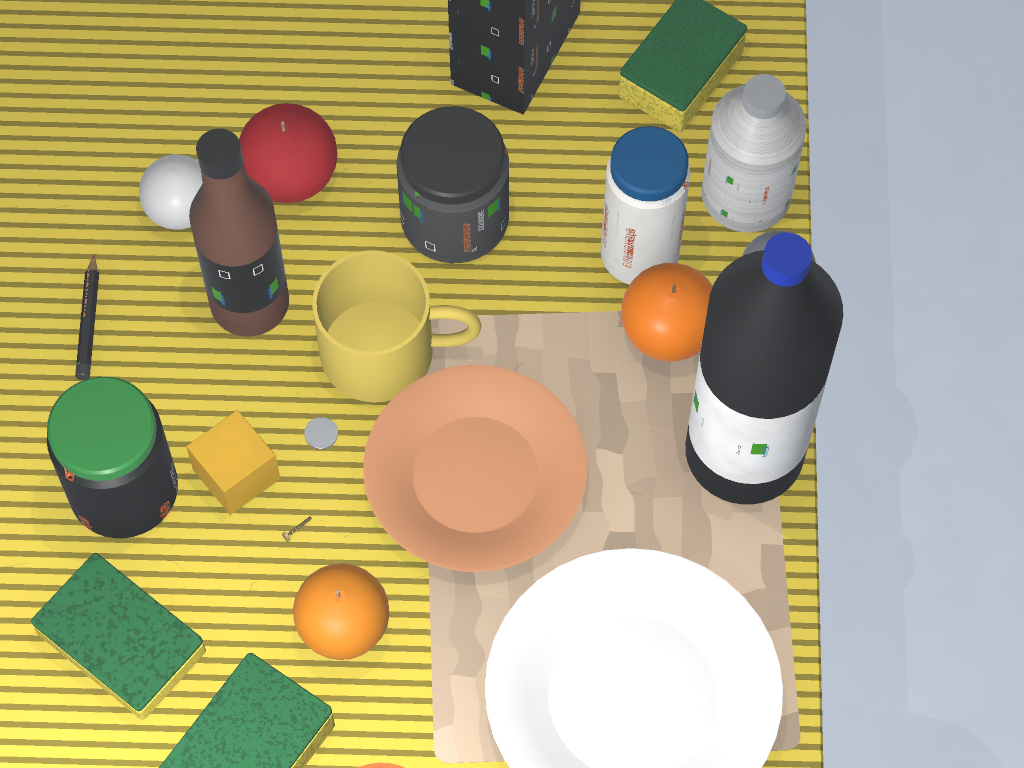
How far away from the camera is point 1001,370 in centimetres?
263.1

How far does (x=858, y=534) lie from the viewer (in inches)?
100.61

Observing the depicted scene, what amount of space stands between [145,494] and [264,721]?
0.181 metres

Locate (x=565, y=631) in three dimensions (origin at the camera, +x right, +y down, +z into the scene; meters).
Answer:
(0.038, 0.175, 1.808)

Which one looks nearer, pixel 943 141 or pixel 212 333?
pixel 212 333

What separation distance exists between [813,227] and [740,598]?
3.167ft

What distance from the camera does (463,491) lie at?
185.6cm

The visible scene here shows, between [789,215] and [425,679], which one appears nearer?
[425,679]

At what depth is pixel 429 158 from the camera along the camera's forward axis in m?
1.855

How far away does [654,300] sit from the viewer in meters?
1.852

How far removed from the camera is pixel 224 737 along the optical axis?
1.744 metres

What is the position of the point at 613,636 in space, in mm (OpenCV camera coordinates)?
(72, 179, 1810)

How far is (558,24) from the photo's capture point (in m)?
1.976

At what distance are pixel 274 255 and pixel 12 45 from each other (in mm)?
341

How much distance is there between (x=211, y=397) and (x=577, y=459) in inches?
10.89

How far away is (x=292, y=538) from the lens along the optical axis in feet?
6.053
